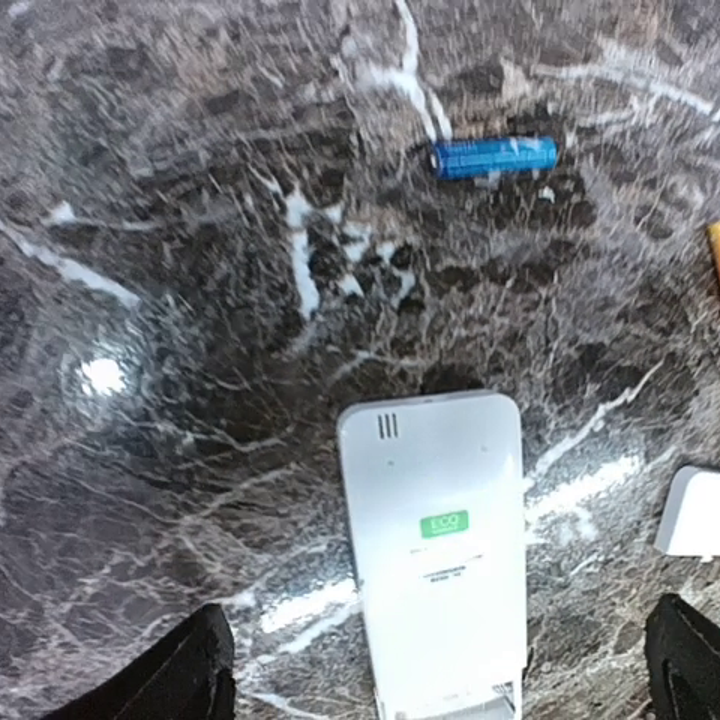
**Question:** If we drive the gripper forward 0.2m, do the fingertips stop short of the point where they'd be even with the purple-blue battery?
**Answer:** no

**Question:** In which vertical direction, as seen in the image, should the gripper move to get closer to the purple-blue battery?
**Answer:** up

